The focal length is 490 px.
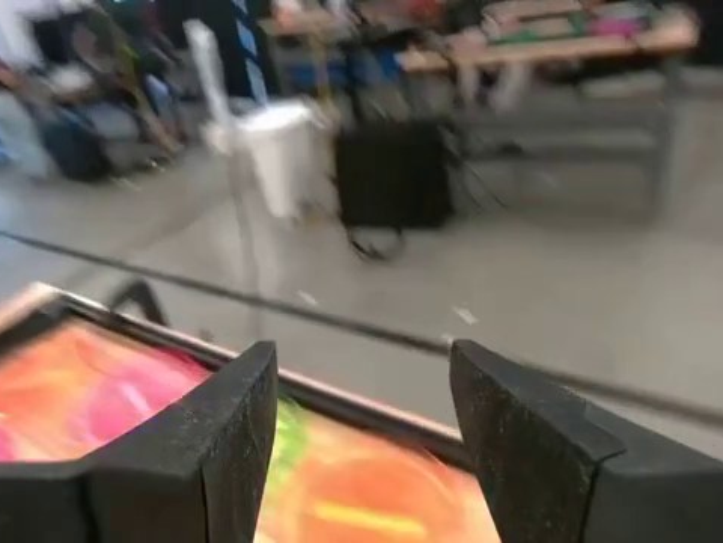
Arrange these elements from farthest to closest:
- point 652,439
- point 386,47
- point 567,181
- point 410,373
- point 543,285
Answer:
point 567,181 → point 386,47 → point 543,285 → point 410,373 → point 652,439

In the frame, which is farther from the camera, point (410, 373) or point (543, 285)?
point (543, 285)

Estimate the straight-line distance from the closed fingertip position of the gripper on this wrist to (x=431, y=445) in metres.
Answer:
0.385

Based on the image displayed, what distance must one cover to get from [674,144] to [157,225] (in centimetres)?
357.4

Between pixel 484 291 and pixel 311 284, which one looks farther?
pixel 311 284

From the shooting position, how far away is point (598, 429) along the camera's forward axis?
0.069m

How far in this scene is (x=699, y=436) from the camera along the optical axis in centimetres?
145.0

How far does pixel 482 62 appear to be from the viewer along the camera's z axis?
93.29 inches

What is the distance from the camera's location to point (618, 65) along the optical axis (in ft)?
8.467

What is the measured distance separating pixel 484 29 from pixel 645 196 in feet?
4.197

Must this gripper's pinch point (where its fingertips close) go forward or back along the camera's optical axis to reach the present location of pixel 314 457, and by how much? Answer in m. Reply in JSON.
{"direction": "forward", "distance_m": 0.361}

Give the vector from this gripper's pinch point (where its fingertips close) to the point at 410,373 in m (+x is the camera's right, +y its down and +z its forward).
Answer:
(0.174, 0.355, 1.704)

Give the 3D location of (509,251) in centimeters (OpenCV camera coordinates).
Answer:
(72.6, -10.0, 247.6)

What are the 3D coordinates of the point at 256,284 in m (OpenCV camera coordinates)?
(-0.548, 0.067, 2.507)

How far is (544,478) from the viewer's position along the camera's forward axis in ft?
0.240

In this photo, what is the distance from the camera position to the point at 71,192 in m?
4.366

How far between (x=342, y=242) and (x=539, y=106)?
1.525 m

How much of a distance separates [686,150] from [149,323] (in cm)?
363.4

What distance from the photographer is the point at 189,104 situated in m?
5.238

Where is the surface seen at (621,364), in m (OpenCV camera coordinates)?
(0.876, 0.314, 1.717)

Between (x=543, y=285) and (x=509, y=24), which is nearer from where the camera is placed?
(x=543, y=285)

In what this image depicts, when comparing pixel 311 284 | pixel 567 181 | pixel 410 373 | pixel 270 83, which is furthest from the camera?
pixel 270 83

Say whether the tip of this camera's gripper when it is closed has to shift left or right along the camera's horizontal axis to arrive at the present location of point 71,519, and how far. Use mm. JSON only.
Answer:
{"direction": "left", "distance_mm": 23}

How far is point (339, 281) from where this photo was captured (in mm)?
2437

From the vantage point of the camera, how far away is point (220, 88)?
4407mm

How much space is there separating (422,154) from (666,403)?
154.2 cm

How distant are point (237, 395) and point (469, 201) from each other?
3.083 metres
